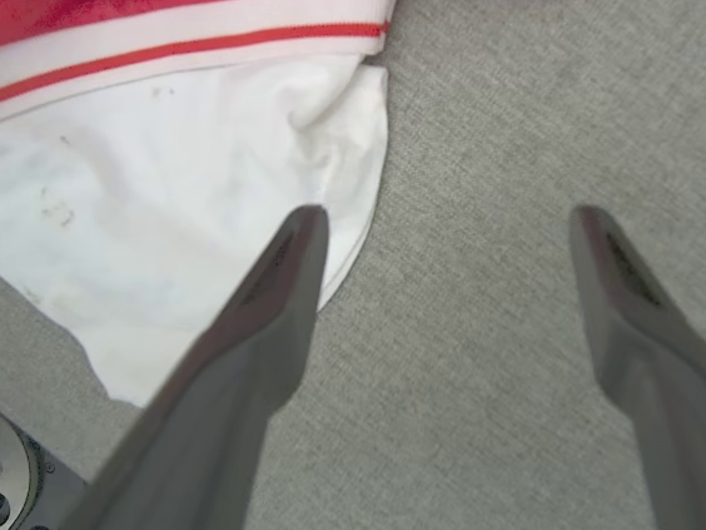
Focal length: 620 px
Does the point at (24,498) appear closer to the camera than the point at (367,110) in this picture? no
Does the point at (419,39) appear closer to the camera than the point at (138,367) in this picture? yes
Does the point at (215,386) appear closer to the camera than the point at (647,177) in this picture? yes
Give the depth of the point at (377,114) relative to the camera. Answer in a sentence. The point at (377,114) sits about 17.3 cm away.
